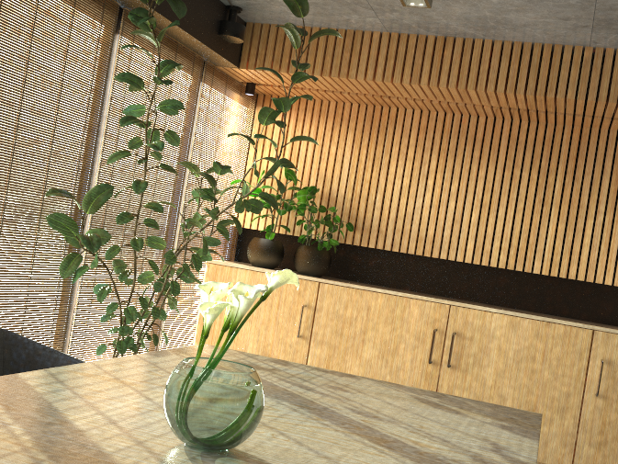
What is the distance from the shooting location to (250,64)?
24.4ft

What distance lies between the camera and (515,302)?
7.93 metres

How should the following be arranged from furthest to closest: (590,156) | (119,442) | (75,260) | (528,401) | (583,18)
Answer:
1. (590,156)
2. (528,401)
3. (583,18)
4. (75,260)
5. (119,442)

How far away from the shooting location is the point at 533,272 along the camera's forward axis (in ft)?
25.3

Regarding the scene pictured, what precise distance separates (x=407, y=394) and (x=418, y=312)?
3.55 metres

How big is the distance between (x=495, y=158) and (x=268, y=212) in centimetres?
236

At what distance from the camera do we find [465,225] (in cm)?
792

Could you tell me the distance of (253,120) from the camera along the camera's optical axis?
8.67 m

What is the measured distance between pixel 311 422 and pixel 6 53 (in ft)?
10.4

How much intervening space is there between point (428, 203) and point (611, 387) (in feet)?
7.85

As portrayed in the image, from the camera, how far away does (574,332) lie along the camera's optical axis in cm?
699

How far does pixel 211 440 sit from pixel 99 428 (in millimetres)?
360

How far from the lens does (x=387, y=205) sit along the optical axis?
815cm

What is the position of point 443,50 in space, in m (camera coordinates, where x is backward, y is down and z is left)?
(-6.98, -1.55, -1.14)

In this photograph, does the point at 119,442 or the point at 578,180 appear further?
the point at 578,180

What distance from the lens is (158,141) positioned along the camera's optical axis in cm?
553

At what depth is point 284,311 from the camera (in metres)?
7.76

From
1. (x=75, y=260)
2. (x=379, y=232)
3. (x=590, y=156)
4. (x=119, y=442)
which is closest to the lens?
(x=119, y=442)

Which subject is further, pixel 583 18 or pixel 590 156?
pixel 590 156

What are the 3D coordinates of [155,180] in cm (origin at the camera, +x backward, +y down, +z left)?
(-680, -43, 128)

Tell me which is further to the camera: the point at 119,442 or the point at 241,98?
the point at 241,98

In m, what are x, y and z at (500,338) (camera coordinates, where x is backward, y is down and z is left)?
(-7.16, 0.93, -1.68)

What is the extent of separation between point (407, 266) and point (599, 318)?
6.17ft
